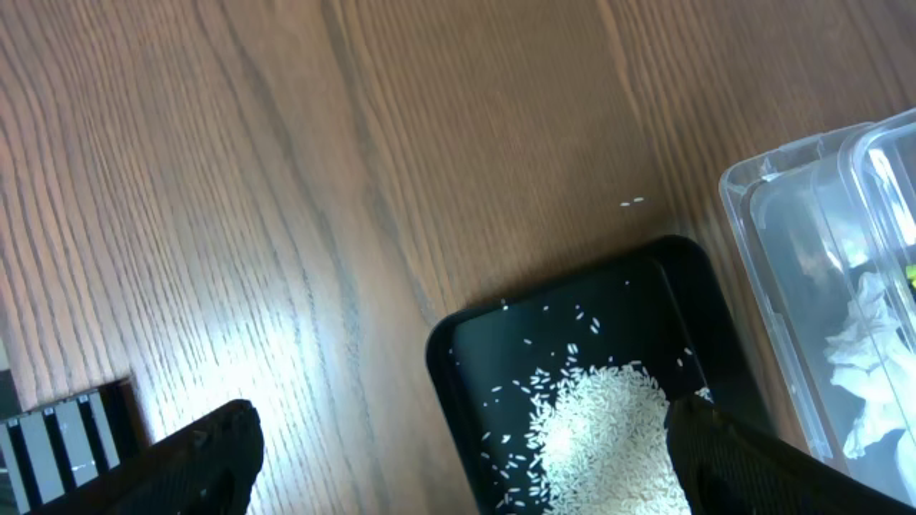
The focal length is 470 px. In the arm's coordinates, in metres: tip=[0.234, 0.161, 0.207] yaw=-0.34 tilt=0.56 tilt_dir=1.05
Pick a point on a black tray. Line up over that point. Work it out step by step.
Black tray: pixel (650, 293)
Spot straight below the gripper: (424, 338)
Error right in the image ≈ 0.156 m
Error up in the image ≈ 0.031 m
Image right, in the arm's axes = (cos(yaw), sin(yaw)) = (cos(-0.34), sin(-0.34)) = (0.943, -0.333)
Image up, in the arm's axes = (-sin(yaw), cos(yaw)) = (0.333, 0.943)
Move = error right × image right + error up × image up = 0.156 × (0.943, -0.333) + 0.031 × (0.333, 0.943) = (0.157, -0.023) m
Target = tip + move = (0.234, 0.161) + (0.157, -0.023) = (0.391, 0.138) m
Distance to move = √(0.157² + (-0.023)²) = 0.159 m
Lined up to begin with (within 0.02 m)? 0.159 ≥ 0.02, so no
